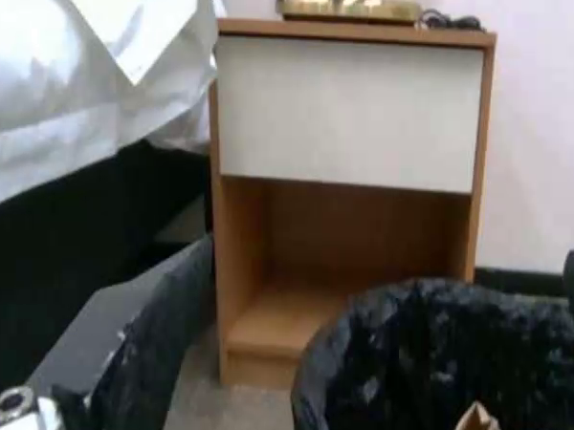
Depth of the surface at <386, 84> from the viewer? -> 24.7 inches.
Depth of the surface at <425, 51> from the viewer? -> 23.9 inches.
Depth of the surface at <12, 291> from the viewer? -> 18.7 inches.
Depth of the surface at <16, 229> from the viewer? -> 18.7 inches.
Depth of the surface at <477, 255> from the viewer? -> 40.5 inches.
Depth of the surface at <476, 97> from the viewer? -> 23.8 inches.
